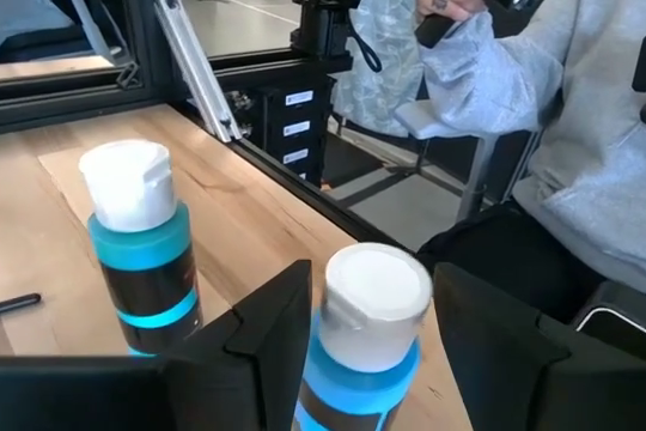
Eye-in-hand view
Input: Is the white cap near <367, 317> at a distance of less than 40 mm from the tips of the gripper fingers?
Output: yes
